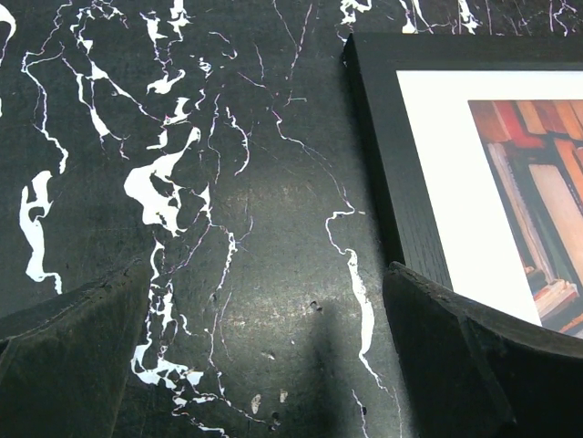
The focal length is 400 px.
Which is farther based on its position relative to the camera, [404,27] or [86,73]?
[404,27]

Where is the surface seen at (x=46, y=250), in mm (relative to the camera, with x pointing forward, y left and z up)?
(166, 107, -14)

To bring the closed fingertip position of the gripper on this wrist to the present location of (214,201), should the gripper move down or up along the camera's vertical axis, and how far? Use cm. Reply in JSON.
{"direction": "up", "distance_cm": 2.8}

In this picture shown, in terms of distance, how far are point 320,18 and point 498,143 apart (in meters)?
0.129

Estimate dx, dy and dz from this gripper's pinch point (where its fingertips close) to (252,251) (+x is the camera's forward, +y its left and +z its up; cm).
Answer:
(3.5, 0.8, 0.4)

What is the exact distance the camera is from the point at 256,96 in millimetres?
215

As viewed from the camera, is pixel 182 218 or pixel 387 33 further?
pixel 387 33

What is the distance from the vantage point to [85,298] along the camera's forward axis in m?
0.101

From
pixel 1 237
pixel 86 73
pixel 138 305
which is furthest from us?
pixel 86 73

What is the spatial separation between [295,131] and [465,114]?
0.099 meters

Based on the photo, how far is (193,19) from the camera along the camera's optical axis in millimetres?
226

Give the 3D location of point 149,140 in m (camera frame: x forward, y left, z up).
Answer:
(0.194, 0.071, 0.039)

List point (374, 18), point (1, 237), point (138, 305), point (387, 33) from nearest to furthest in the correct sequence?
point (138, 305)
point (1, 237)
point (387, 33)
point (374, 18)

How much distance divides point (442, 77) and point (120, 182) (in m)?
0.188

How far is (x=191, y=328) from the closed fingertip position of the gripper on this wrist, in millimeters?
46

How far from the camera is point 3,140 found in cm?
17.9

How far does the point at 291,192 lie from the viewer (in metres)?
0.198

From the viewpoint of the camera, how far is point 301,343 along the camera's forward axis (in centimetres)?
17.3

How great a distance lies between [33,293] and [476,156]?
22.8 cm

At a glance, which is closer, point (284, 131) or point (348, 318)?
point (348, 318)

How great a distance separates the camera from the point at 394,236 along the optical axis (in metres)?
0.192

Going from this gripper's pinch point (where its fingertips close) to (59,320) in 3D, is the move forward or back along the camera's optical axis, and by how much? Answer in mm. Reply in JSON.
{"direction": "back", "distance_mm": 63}

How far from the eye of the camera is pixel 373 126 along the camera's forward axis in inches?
8.20

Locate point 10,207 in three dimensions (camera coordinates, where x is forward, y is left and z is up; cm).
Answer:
(16.9, 12.6, 0.5)

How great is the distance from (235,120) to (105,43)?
8.5 centimetres

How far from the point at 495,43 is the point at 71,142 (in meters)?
0.252

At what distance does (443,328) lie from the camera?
101 millimetres
